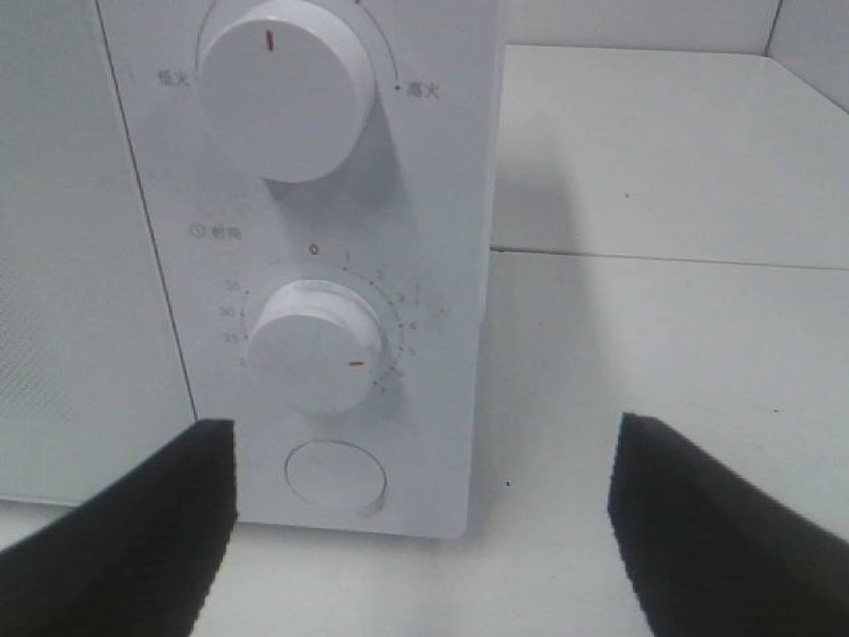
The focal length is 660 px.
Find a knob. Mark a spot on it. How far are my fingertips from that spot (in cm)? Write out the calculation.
Where the fingertips would meet: at (425, 464), depth ≈ 12.0 cm
Knob: at (287, 76), depth ≈ 14.4 cm
Forward = object depth - fingertip depth = 14.4 - 12.0 = 2.4 cm
Right of the fingertips ≈ -3.0 cm
Down from the fingertips ≈ -7.8 cm
Straight-line distance = √(forward² + right² + down²) = √(2.4² + (-3.0)² + (-7.8)²) = 8.7 cm
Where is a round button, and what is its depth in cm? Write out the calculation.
Pixel: (332, 474)
Edges: (285, 465), (384, 484)
Apparent size = √((384 - 285)² + (484 - 465)²) = 101 px
True size ≈ 3.6 cm
Distance from the camera = focal length · true size / apparent size = 660 · 3.6 / 101 = 23.5 cm
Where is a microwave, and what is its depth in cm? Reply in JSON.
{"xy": [246, 185], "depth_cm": 17.7}
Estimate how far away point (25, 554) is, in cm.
7.4
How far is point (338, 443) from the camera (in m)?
0.225
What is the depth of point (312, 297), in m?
0.185
